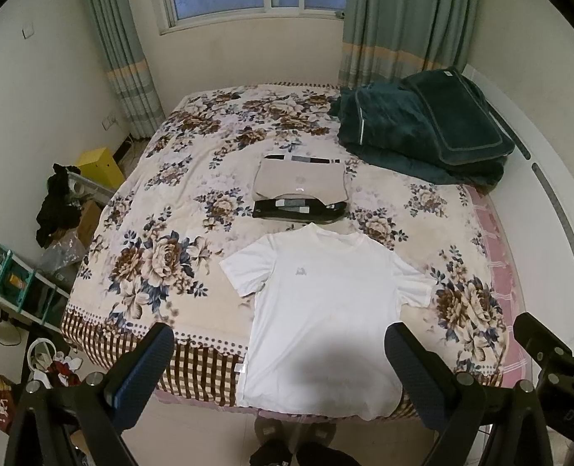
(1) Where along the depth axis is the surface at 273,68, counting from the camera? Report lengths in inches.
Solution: About 63.2 inches
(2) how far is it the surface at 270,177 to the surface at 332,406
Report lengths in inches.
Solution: About 27.6 inches
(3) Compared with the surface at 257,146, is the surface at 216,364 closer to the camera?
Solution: Yes
